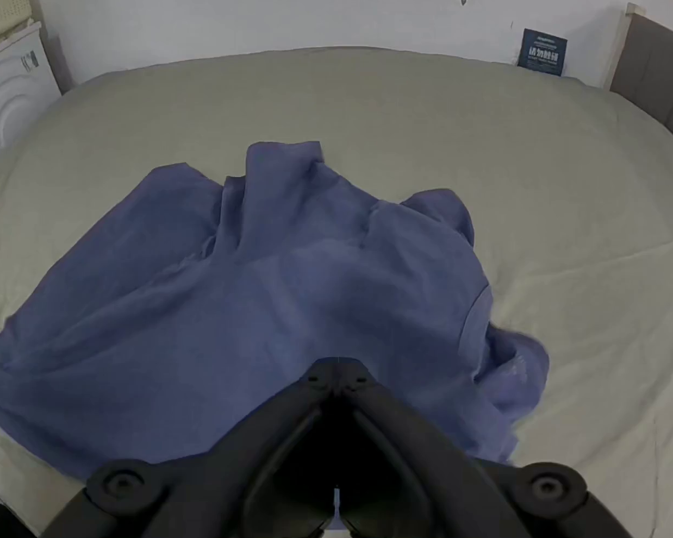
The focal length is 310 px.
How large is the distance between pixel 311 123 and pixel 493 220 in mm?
319

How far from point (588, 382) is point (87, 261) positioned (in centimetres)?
54.5

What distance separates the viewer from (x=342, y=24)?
0.735 meters

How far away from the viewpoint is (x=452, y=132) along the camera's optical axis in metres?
0.438

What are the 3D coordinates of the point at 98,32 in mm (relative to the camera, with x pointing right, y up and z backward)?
(-958, 876, -718)

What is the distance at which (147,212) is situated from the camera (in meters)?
0.326

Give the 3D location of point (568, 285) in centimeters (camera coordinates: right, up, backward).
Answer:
(24.7, -2.6, -27.2)

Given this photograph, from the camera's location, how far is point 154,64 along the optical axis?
854 millimetres

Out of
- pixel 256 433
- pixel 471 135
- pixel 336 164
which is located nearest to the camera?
pixel 256 433

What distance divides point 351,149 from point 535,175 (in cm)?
27.3

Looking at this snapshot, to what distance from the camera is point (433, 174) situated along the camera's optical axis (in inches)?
14.73

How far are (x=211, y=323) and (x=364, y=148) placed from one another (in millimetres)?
307

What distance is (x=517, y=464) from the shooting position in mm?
191

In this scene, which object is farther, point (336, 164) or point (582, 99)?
point (582, 99)

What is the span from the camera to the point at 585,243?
298 mm

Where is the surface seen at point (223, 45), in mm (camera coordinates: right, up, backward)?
(-392, 735, -805)

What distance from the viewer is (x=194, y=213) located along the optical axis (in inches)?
12.85

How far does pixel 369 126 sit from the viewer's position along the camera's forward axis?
0.449m

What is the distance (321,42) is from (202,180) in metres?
0.742

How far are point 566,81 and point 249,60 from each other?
999mm

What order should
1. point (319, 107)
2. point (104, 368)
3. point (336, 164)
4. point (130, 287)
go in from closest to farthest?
point (104, 368), point (130, 287), point (336, 164), point (319, 107)

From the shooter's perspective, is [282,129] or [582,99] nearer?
[282,129]
